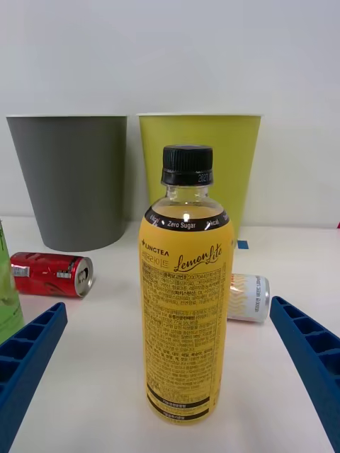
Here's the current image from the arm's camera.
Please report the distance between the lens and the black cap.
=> 6.2 in from the camera.
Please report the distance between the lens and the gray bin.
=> 17.4 in from the camera.
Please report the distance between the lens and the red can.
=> 13.9 in from the camera.
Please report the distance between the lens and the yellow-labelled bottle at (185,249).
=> 6.1 in from the camera.
